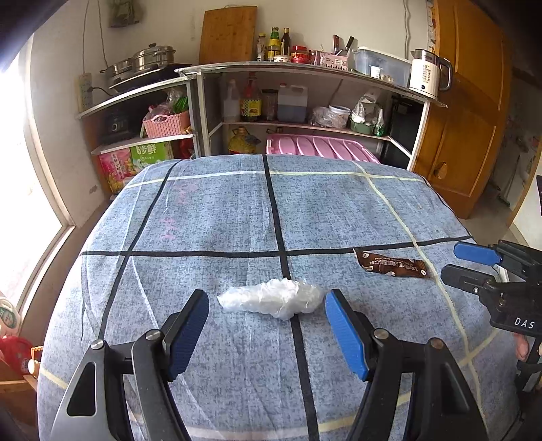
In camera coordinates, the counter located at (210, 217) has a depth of 0.231 metres.
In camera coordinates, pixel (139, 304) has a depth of 0.146 metres.
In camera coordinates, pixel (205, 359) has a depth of 0.123 metres.
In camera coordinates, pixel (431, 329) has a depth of 0.132 metres.
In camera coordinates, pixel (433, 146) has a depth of 0.822 metres.
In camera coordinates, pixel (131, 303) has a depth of 0.146 metres.
